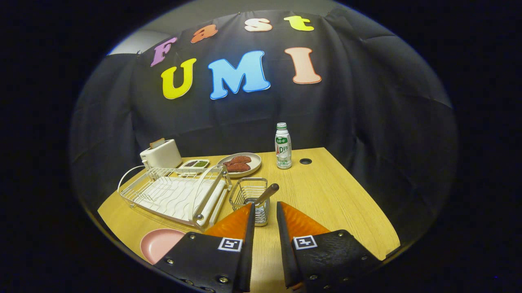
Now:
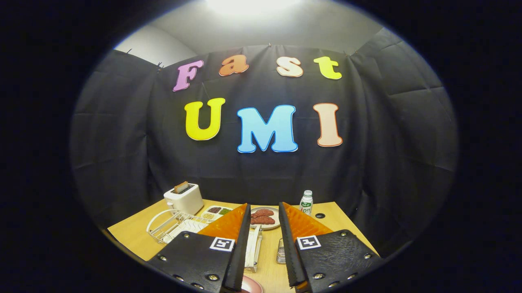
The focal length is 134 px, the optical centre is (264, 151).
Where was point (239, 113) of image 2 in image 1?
[209, 66]
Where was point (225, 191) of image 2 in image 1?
[203, 144]
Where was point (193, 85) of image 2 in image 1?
[168, 57]
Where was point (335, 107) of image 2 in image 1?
[308, 50]
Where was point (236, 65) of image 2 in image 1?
[206, 32]
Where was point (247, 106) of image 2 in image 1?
[217, 59]
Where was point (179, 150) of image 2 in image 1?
[159, 114]
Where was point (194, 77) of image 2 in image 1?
[168, 51]
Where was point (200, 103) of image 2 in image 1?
[174, 67]
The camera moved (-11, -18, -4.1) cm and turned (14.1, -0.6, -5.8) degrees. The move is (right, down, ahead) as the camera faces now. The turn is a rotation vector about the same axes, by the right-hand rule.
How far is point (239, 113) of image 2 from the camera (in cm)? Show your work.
Match in image 1: (209, 66)
Lens distortion: too large to triangulate
Depth ≈ 72.1 cm
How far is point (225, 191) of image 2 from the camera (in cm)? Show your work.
Match in image 1: (203, 144)
Lens distortion: too large to triangulate
Depth ≈ 75.2 cm
